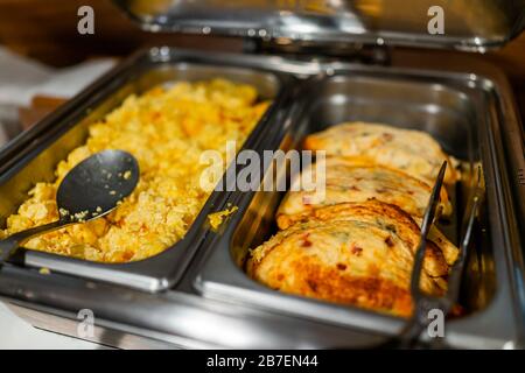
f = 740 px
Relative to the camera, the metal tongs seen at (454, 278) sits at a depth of 24.4 in.
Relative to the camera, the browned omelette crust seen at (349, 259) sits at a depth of 27.0 in.
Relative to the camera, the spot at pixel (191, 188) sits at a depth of 31.7 in.
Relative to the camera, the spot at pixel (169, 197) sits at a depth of 31.1 in.
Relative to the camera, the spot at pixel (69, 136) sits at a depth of 34.6 in.
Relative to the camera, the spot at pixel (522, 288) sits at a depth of 24.6 in.
